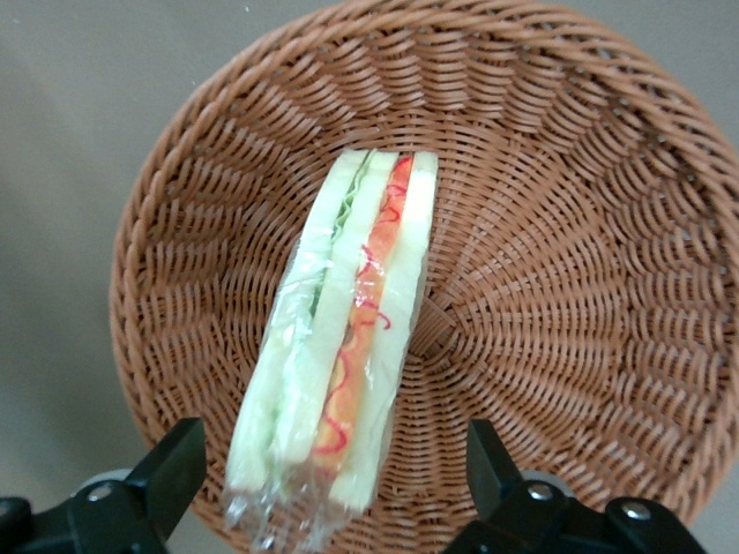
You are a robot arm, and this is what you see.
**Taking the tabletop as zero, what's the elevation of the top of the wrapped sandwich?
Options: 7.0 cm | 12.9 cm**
12.9 cm

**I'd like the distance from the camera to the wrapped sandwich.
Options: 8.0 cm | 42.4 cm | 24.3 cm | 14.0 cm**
14.0 cm

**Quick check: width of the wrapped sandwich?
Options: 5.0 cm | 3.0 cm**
5.0 cm

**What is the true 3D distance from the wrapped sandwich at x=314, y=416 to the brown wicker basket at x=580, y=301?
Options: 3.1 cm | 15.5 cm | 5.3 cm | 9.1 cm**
15.5 cm

